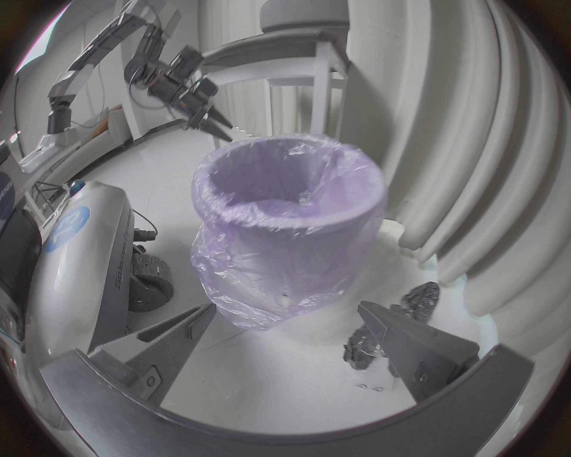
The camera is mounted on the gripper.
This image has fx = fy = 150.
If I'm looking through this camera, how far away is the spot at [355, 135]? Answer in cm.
40 cm.

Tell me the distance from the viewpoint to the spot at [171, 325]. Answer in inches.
2 in.

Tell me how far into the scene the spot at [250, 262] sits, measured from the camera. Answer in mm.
136 mm.

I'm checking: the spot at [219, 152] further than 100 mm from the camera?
Yes.

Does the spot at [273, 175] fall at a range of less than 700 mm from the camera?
Yes.

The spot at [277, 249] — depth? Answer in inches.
5 in.

